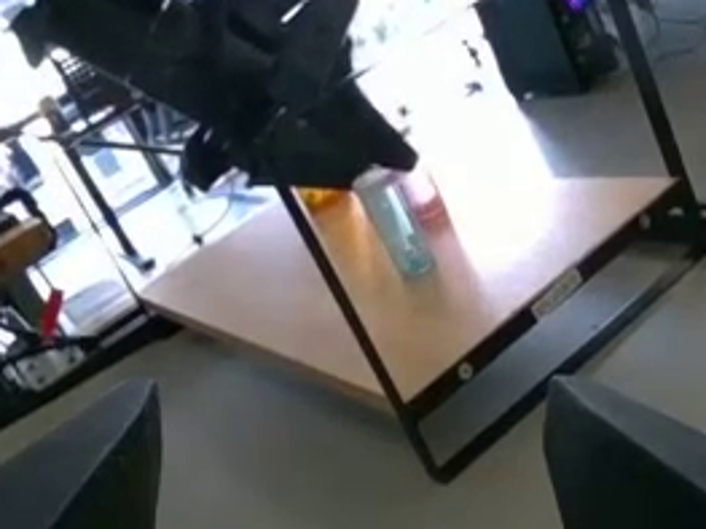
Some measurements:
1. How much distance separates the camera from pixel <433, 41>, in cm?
Pixel <433, 41> sits about 345.8 centimetres away.
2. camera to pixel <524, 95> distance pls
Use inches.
About 132.3 inches from the camera.
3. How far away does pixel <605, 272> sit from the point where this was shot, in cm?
I'd say 50.1 centimetres.
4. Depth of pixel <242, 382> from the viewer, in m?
The camera is 0.618 metres from pixel <242, 382>.
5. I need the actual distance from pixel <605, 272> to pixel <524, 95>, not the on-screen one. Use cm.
About 297.4 centimetres, straight-line.
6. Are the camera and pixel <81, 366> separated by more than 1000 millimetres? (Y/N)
N
